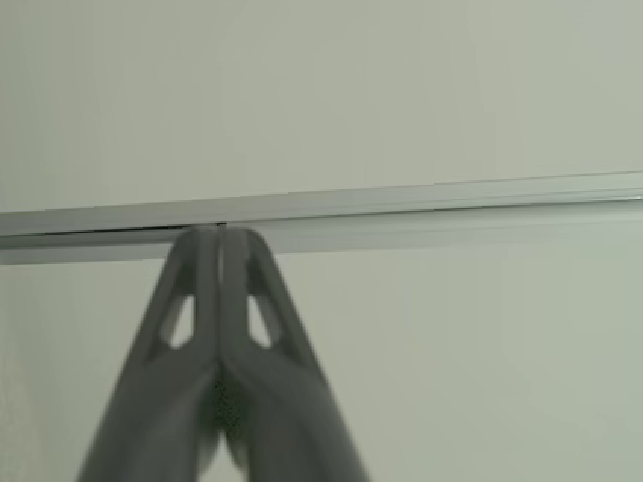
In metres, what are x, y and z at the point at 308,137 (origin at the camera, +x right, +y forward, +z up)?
(-0.012, 0.730, 0.102)

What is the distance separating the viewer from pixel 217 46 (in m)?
0.680

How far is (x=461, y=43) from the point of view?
0.696m

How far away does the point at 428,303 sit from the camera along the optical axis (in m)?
0.800

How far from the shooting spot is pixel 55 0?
64.8 centimetres

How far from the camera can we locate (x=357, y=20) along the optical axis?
2.228 ft

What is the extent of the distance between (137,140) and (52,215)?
0.422 feet

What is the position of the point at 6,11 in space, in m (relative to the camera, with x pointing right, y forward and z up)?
(-0.290, 0.648, 0.212)

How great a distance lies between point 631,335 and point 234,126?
466mm

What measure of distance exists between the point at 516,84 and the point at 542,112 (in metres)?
0.040

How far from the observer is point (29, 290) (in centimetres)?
79.5

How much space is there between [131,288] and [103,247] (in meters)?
0.055

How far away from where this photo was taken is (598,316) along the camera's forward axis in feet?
2.638

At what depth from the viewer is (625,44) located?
706 mm

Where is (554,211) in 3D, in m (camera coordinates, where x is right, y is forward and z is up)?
(0.227, 0.757, 0.030)

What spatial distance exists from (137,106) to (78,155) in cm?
8.2

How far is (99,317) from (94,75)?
0.280m

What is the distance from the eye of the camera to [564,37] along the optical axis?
0.700 m
